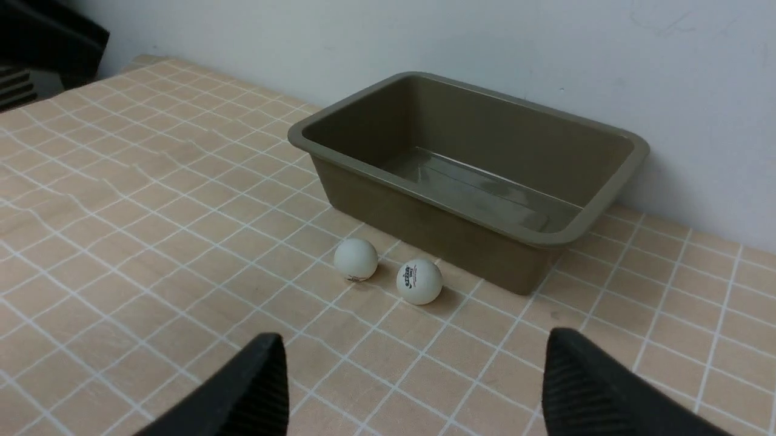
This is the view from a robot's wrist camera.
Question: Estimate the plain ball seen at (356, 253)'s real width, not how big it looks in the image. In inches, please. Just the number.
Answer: 1.6

